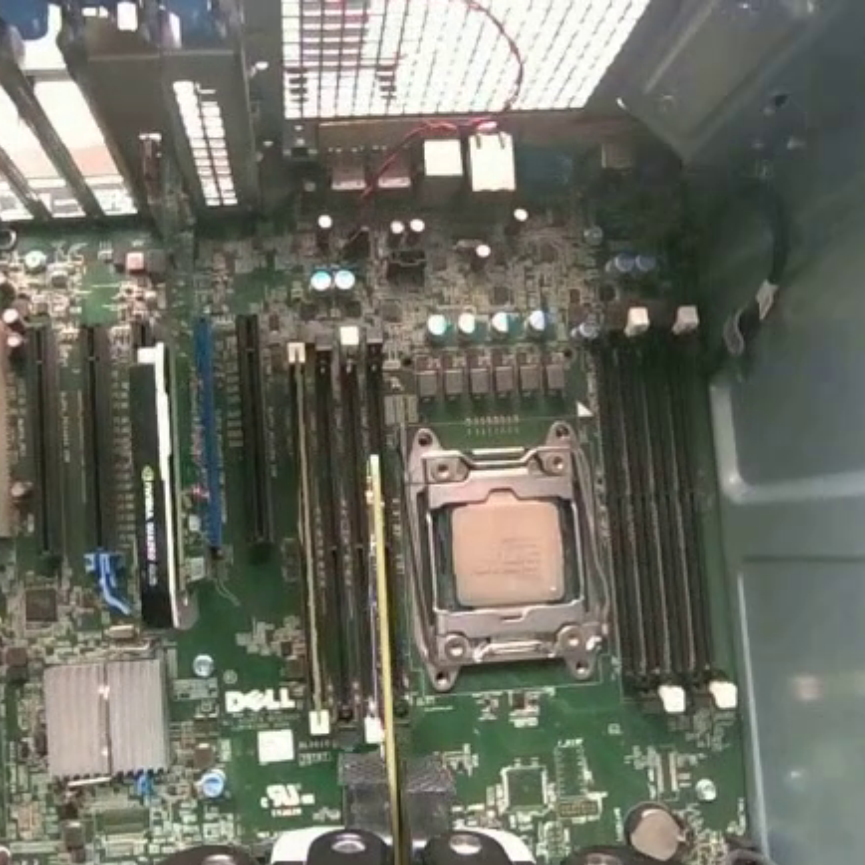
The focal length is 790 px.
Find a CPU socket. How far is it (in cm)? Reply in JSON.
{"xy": [501, 588], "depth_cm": 30.7}
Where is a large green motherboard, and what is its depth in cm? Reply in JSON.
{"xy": [142, 547], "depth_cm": 24.2}
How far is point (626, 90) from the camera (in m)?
0.277
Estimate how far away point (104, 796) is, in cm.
30.2
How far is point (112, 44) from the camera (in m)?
0.212
